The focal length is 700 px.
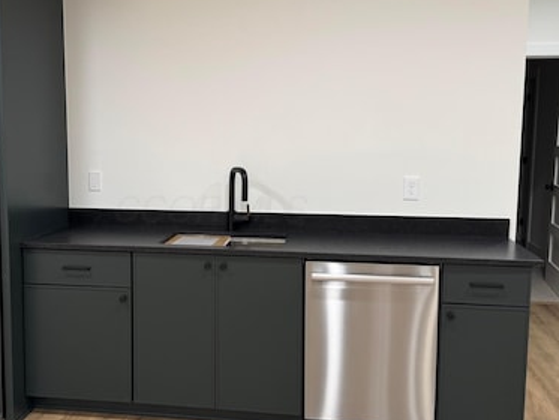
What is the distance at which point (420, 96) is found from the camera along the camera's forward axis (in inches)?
138

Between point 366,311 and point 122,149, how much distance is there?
5.14 ft

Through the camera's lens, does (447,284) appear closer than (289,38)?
Yes

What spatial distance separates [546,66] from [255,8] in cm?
414

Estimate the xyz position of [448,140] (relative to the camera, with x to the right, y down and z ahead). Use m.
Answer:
(0.83, -0.34, 3.52)

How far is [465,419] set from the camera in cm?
306

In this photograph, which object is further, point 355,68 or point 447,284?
point 355,68

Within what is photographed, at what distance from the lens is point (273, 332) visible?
311cm

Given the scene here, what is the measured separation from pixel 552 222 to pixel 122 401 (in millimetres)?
4196

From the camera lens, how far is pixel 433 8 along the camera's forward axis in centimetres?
345

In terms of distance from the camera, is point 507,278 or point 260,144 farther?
point 260,144

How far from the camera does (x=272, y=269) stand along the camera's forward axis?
3074mm

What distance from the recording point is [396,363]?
3051 millimetres

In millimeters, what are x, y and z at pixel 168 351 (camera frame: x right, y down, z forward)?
(-511, 651, 3168)

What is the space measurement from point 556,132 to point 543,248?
108cm

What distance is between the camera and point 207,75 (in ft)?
11.8

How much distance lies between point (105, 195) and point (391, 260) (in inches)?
63.5

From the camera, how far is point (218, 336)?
123 inches

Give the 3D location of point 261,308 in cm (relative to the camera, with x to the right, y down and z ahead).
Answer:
(-8, 44, 310)

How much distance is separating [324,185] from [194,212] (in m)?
0.70

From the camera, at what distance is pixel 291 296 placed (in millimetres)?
3077
